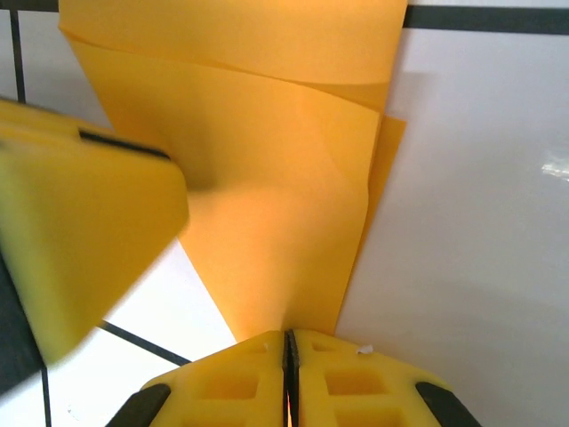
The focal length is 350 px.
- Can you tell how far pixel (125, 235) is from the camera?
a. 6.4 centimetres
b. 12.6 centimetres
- a.
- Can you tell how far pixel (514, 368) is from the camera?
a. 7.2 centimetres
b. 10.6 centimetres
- a.
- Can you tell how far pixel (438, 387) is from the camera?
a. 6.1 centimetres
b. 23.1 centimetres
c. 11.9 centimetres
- a.
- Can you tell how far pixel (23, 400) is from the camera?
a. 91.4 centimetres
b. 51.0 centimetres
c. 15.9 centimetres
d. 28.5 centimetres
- c.
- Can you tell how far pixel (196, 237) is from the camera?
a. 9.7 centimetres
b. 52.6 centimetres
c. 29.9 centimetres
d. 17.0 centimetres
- a.
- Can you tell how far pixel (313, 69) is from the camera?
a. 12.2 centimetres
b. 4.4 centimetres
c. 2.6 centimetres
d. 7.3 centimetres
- d.
